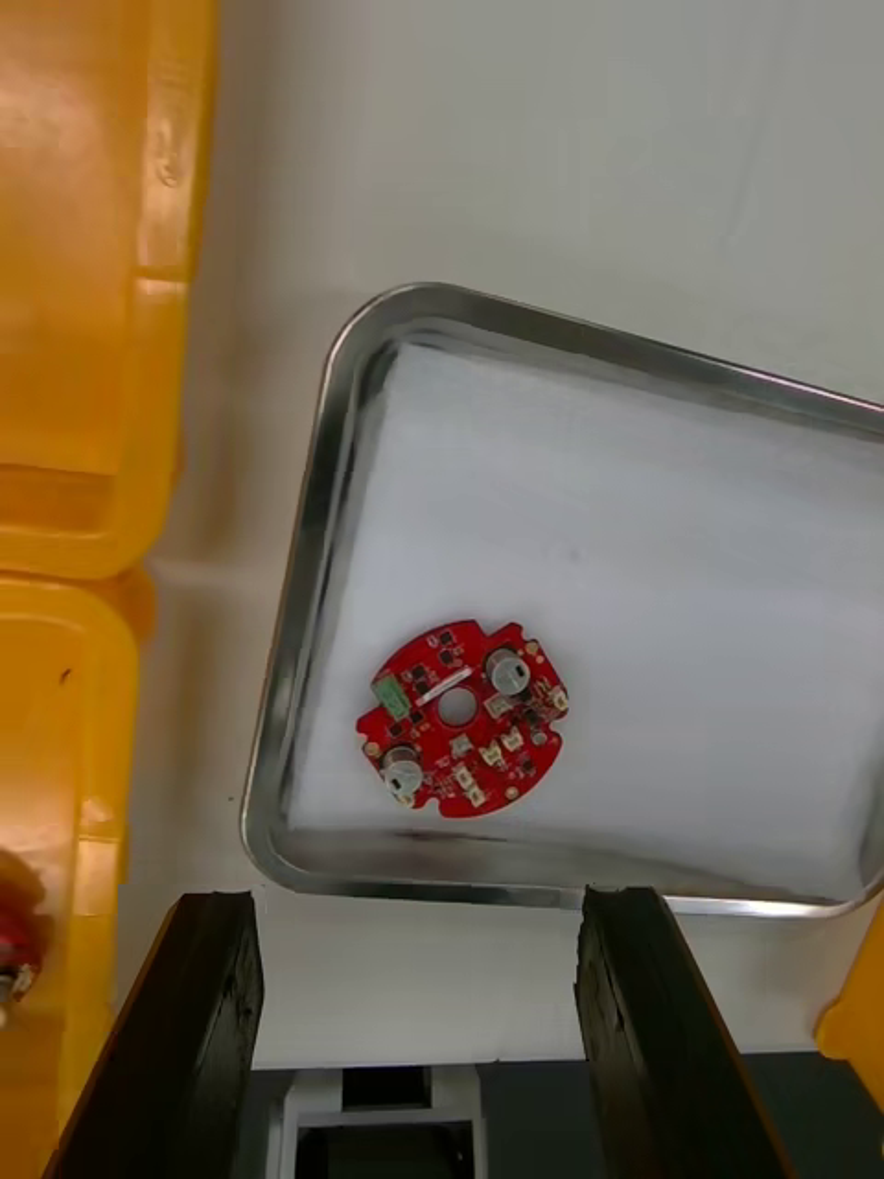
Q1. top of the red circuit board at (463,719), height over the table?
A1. 0.021 metres

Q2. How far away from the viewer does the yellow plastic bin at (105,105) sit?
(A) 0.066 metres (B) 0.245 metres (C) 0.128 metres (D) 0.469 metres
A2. (B)

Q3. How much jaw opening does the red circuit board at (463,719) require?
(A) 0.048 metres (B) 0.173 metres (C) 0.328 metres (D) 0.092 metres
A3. (D)

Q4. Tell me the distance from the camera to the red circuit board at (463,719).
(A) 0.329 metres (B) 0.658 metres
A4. (A)

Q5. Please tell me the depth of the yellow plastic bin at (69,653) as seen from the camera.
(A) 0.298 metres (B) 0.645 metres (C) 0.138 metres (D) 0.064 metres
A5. (A)

